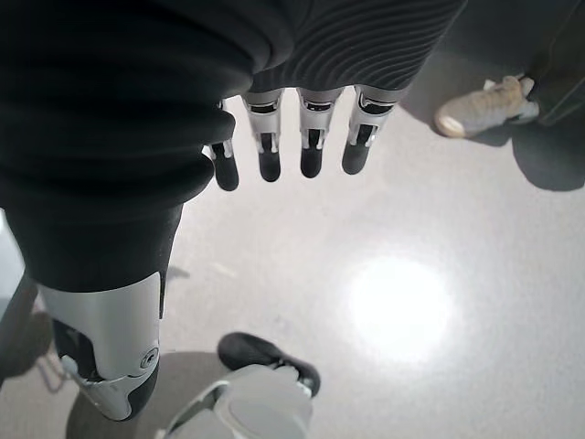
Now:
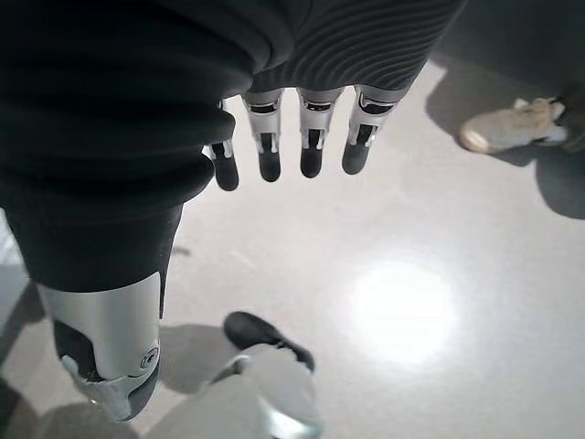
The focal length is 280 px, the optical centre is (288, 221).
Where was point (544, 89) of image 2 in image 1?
[509, 66]
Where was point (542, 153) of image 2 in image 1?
[517, 130]
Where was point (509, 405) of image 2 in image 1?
[523, 390]
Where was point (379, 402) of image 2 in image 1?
[392, 408]
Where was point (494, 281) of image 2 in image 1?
[489, 264]
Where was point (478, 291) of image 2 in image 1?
[475, 277]
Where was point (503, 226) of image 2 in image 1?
[490, 208]
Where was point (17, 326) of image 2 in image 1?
out of view
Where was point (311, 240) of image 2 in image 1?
[300, 247]
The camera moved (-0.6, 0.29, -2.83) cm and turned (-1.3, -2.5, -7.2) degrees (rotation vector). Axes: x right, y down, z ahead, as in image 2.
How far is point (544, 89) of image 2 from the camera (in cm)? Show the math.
Match in image 1: (509, 66)
Lens distortion: small
Without the rotation = (509, 66) rotated by (1.3, 2.5, 7.2) degrees = (552, 83)
Disparity in x = 552 − 544 = 8 px, too small to triangulate
Depth ≈ 73.7 cm
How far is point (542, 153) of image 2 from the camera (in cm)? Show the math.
Match in image 1: (517, 130)
Lens distortion: small
Without the rotation = (517, 130) rotated by (1.3, 2.5, 7.2) degrees = (550, 151)
Disparity in x = 550 − 542 = 8 px, too small to triangulate
Depth ≈ 68.8 cm
